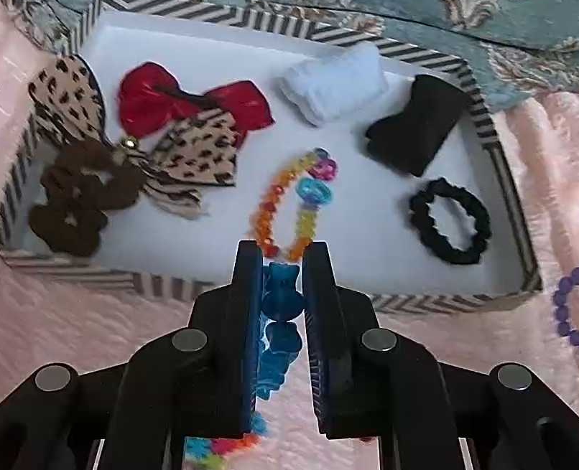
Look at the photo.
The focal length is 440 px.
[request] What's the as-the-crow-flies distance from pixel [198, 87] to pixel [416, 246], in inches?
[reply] 7.7 in
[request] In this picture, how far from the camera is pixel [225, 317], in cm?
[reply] 9.3 cm
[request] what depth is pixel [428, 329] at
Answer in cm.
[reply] 26.9 cm
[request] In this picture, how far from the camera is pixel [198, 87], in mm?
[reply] 314 mm
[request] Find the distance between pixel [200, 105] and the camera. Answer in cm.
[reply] 28.5 cm
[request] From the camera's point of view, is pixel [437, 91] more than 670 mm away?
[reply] no
